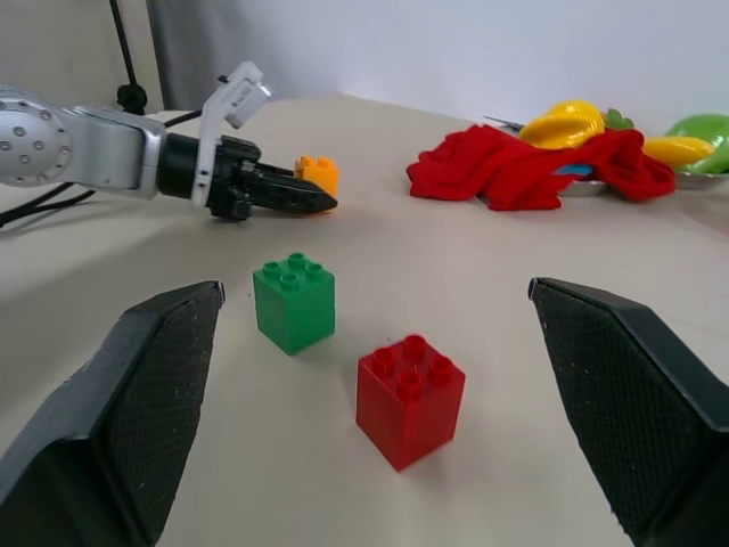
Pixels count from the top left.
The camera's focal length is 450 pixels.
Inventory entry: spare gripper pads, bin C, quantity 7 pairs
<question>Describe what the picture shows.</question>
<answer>A pale table holds several colourful toy blocks, a crumpled red cloth and some fruit- or vegetable-like items, with a robot arm reaching in from the left and dark gripper fingers in the foreground.</answer>
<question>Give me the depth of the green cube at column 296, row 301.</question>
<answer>about 225mm</answer>
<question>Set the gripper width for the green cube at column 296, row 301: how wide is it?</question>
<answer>about 44mm</answer>
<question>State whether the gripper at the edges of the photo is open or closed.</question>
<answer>It is open.</answer>
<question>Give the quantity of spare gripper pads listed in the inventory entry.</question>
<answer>7 pairs</answer>
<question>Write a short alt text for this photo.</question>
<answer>Toy building blocks on a pale tabletop, seen between two dark gripper fingers, with another robot arm at the left.</answer>
